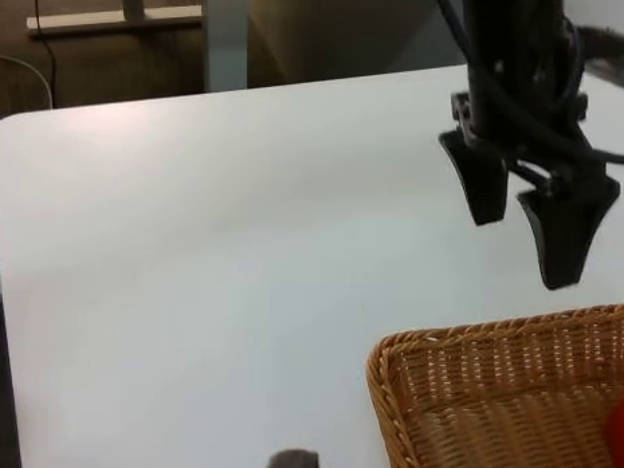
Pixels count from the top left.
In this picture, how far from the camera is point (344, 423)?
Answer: 58.0 centimetres.
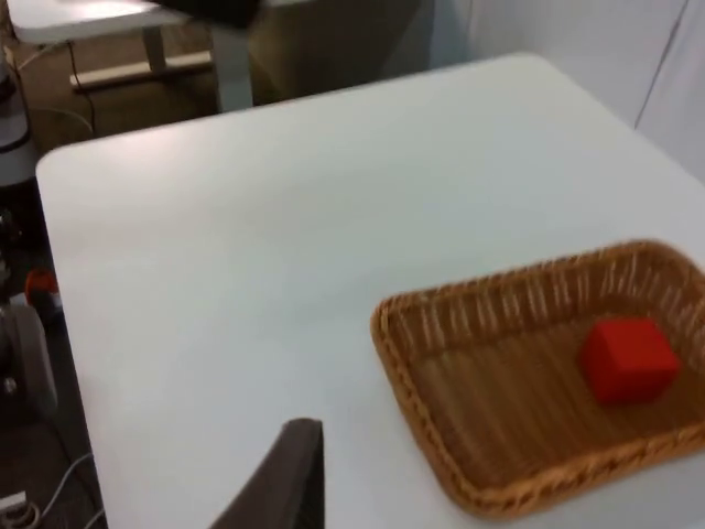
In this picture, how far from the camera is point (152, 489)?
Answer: 49.1 centimetres.
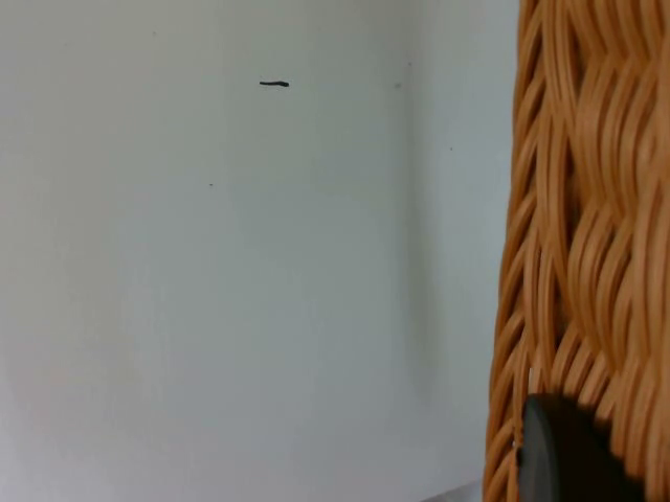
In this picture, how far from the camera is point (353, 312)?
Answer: 34.4 centimetres.
